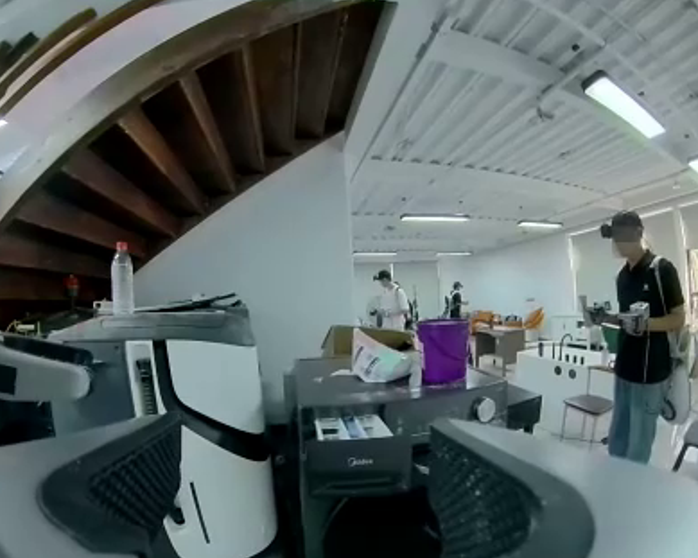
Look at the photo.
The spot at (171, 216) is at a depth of 66.0 in.
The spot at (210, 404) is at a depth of 24.9 in.
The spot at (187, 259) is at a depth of 69.8 in.
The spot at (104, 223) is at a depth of 45.0 in.
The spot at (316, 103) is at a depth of 64.1 in.
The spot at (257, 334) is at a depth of 74.3 in.
